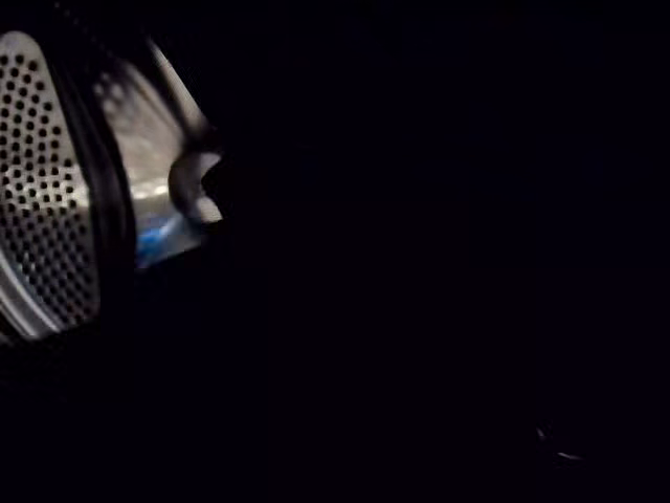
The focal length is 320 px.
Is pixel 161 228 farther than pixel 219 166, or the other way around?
pixel 161 228

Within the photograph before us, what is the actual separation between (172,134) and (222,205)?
35 millimetres

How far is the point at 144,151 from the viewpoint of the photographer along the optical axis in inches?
3.73

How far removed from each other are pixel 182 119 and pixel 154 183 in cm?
2.3

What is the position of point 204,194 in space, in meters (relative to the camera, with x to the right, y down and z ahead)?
(-0.041, -0.020, 0.094)

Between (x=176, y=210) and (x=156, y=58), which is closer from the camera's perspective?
(x=156, y=58)

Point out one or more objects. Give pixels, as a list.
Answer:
- perforated metal drum (48, 211)

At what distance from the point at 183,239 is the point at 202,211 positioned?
0.043 feet

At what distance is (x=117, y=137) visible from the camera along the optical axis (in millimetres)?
92

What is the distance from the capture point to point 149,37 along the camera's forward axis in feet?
0.263

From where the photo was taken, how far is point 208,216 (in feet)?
0.335

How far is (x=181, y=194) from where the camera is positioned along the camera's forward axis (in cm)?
10.1

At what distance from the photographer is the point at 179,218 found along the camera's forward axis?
0.343 feet

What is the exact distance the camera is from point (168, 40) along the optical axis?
0.077 meters

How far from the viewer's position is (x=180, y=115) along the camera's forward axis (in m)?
0.089

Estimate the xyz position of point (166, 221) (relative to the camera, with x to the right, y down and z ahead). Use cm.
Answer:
(-5.8, -1.4, 10.4)
